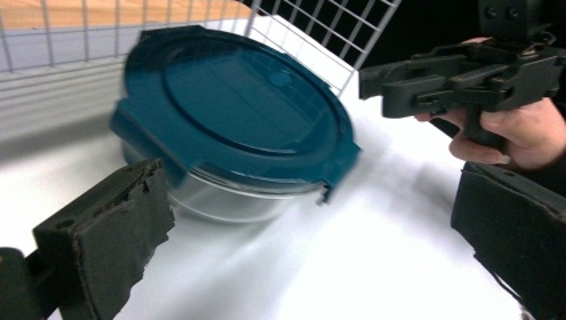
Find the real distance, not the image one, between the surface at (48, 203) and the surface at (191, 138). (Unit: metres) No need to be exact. 0.09
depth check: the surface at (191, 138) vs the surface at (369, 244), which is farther surface at (369, 244)
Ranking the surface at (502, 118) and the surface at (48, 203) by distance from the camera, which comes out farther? surface at (502, 118)
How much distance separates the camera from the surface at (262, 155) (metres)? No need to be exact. 0.16
